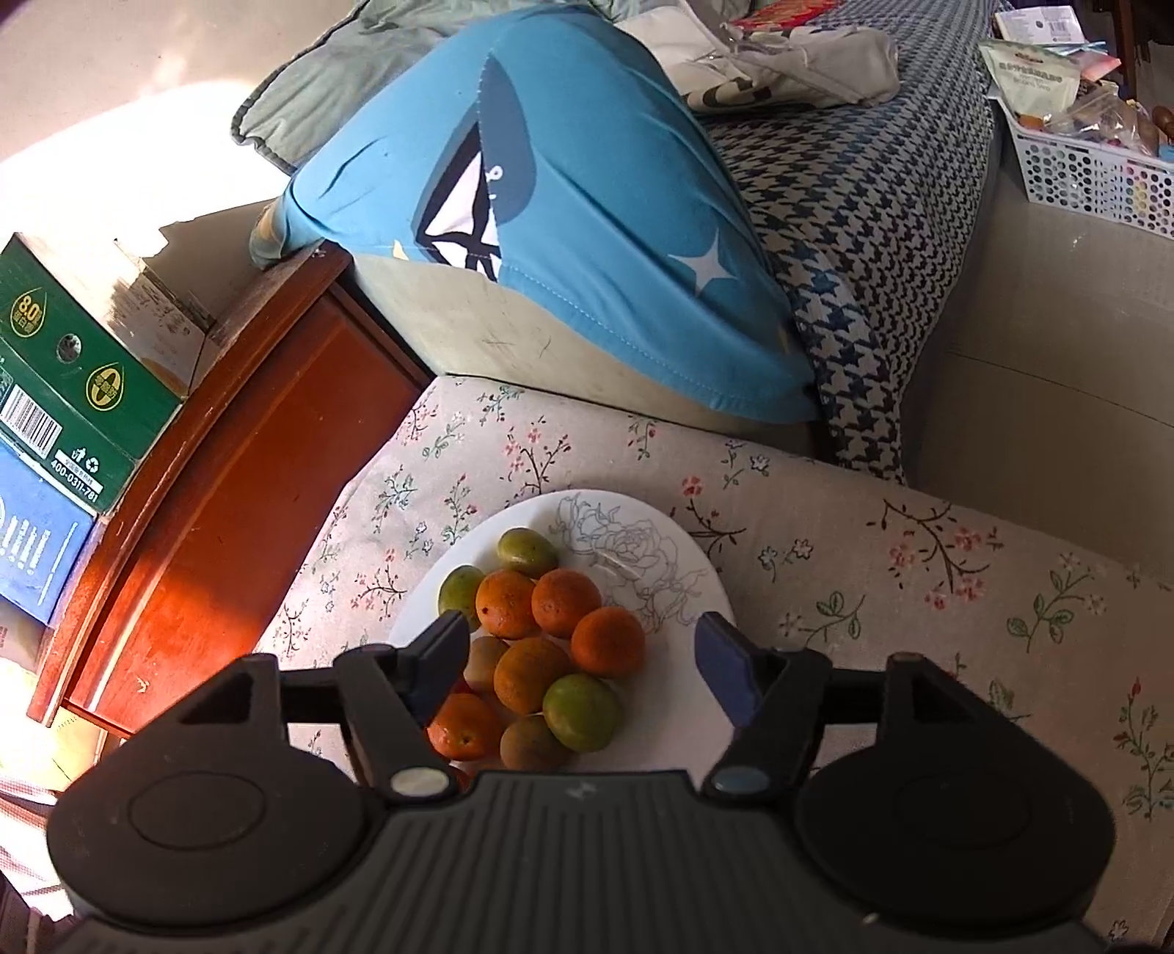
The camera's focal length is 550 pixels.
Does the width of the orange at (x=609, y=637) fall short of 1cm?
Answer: Nope.
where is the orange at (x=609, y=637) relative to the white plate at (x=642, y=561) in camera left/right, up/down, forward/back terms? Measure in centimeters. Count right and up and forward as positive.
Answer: [-1.6, -2.6, -3.1]
